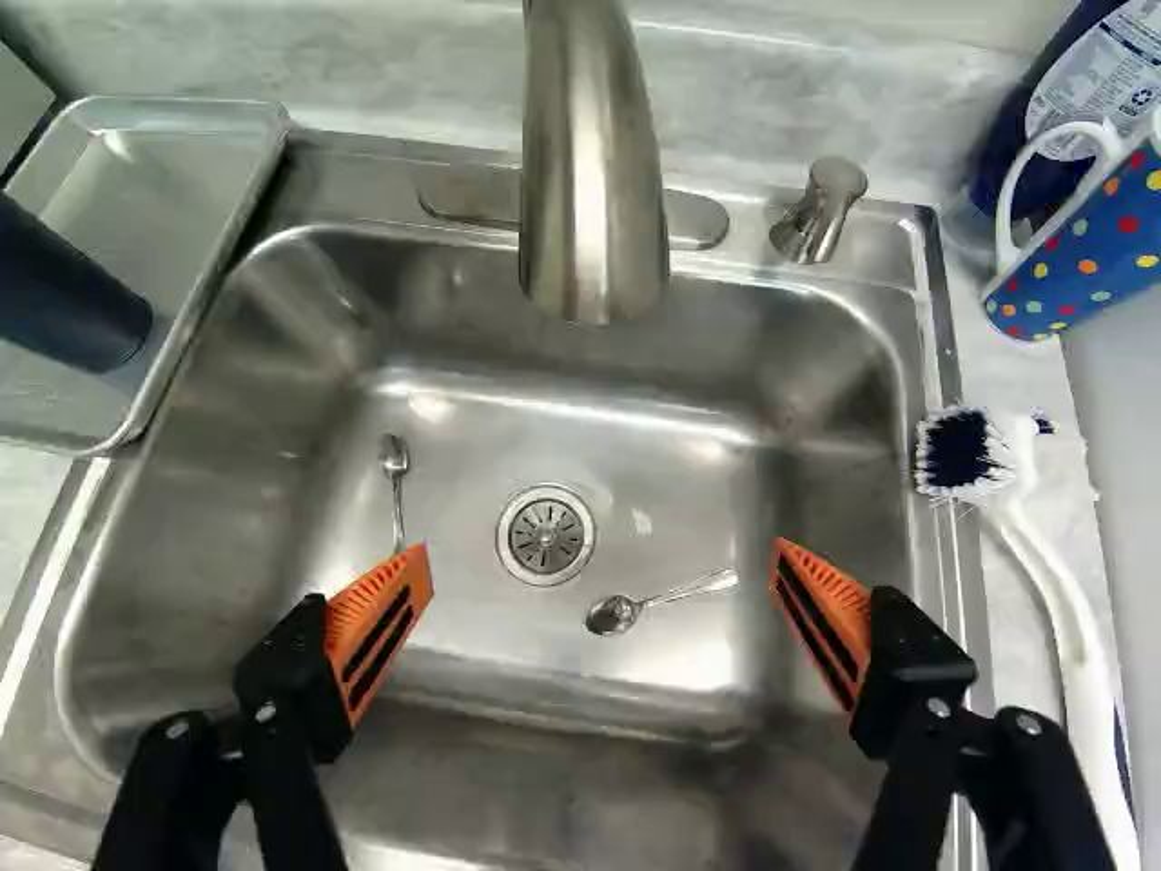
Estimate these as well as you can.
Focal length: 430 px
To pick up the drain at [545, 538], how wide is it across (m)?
0.114 metres wide.
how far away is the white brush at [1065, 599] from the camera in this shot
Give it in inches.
Maybe 10.1 inches.
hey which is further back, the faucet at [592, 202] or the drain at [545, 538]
The drain is further.
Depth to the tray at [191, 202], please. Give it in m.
Its depth is about 0.365 metres.
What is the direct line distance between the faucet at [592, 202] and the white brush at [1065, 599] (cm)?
Close to 35.4 centimetres.
